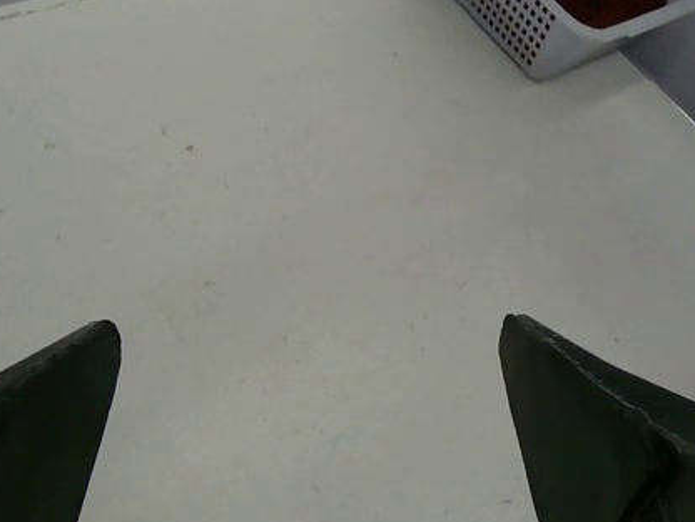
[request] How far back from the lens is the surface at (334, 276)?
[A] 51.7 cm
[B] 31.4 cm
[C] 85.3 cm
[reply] A
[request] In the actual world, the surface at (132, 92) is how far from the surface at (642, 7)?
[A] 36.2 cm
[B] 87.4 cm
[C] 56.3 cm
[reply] C
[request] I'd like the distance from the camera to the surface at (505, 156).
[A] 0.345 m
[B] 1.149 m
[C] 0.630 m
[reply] C
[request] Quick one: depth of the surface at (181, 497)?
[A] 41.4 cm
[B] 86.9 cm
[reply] A
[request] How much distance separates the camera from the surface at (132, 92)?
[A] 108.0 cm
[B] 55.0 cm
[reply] B
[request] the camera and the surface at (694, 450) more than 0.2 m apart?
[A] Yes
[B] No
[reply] B
